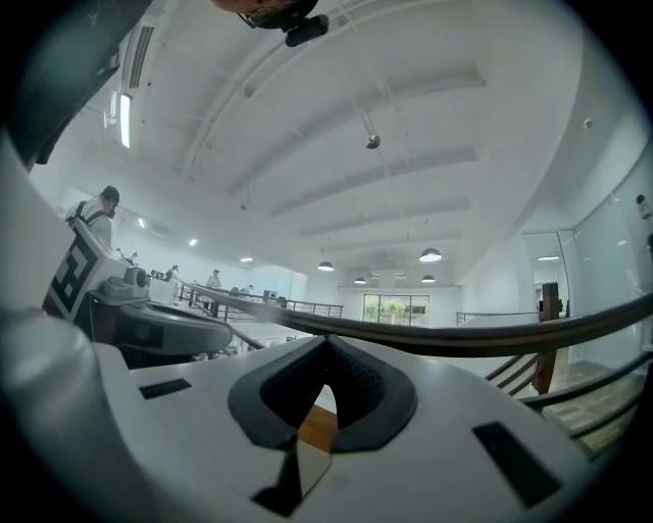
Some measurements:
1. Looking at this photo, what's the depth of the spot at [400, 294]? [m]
5.77
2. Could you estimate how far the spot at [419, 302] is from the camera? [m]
5.49
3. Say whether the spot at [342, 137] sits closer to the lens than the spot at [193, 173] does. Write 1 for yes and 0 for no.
1
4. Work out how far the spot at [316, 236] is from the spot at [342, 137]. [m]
3.79
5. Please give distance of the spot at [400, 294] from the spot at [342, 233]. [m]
3.35
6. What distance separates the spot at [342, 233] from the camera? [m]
5.61
